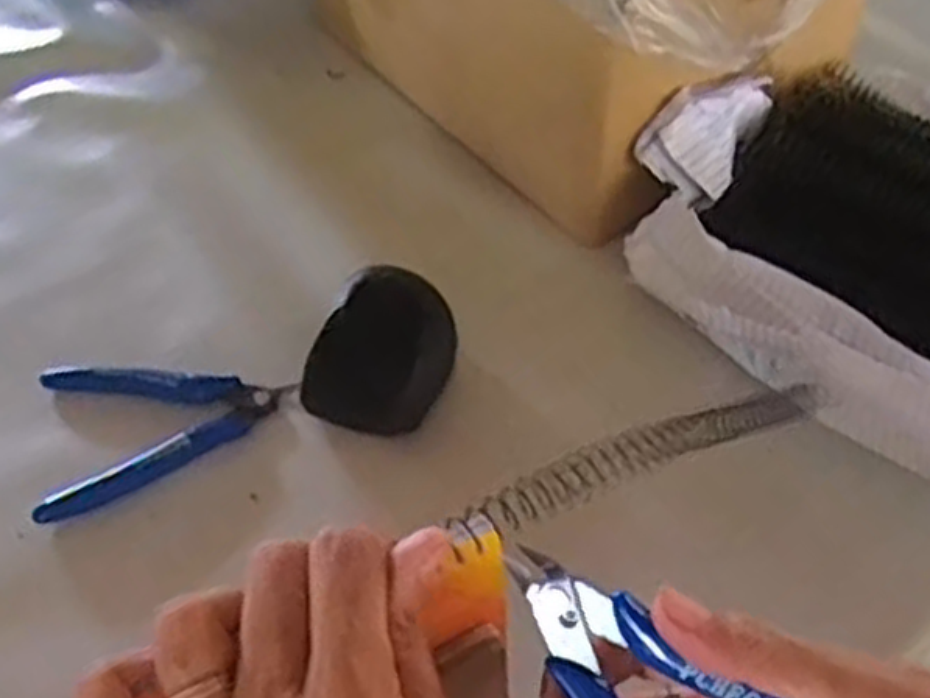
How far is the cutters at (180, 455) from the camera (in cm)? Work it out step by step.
Endpoints: (42, 386), (298, 387)
Physical size ≈ 12.1 cm
Apparent size = √((298 − 42)² + (387 − 386)²) = 256 px
Focal length ≈ 1070 px
Distance from the camera = focal length × physical size / apparent size = 1070 × 12.1 / 256 = 50.6 cm
